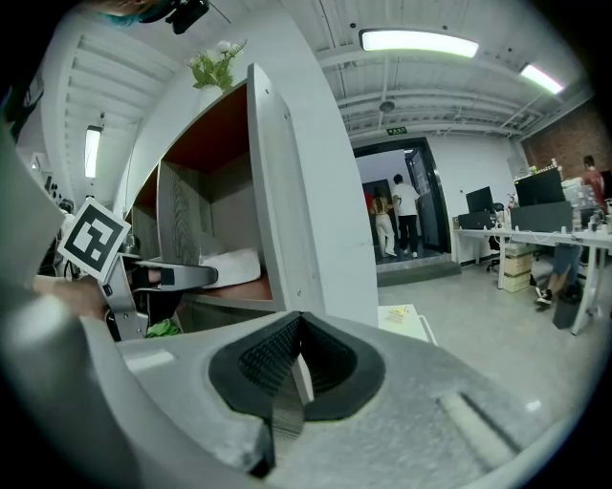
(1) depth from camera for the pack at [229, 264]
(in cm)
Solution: about 19.7cm
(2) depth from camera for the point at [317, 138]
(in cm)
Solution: about 22.5cm
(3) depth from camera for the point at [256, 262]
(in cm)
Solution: about 22.2cm
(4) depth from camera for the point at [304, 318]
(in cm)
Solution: about 9.4cm
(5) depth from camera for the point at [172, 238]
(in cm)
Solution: about 22.8cm
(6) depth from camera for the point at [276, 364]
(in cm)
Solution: about 7.0cm
